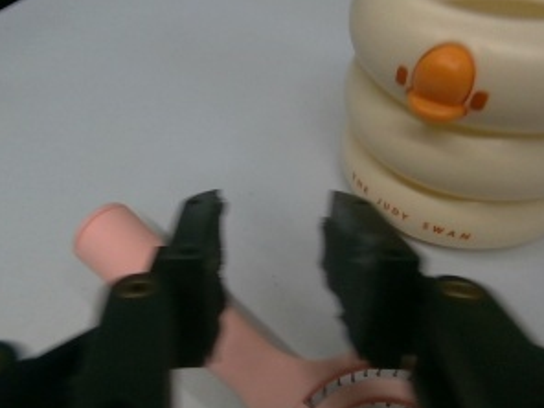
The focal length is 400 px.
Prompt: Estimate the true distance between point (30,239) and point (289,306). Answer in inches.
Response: 5.6

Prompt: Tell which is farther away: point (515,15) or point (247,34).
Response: point (247,34)

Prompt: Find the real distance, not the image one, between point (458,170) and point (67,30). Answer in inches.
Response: 13.7

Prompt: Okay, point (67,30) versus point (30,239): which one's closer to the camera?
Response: point (30,239)

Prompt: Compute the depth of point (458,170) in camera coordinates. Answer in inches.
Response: 5.4

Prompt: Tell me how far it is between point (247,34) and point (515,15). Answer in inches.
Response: 7.3

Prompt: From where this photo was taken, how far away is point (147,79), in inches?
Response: 11.0

